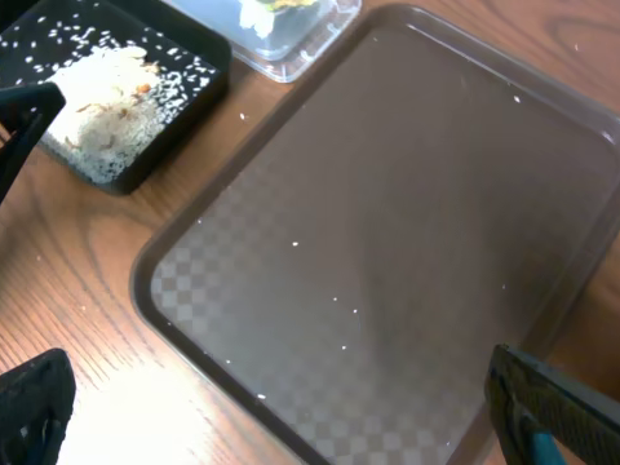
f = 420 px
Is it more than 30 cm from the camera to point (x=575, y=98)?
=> Yes
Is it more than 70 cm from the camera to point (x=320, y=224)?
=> No
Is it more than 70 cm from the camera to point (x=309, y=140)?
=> No
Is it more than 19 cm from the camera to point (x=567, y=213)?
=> Yes
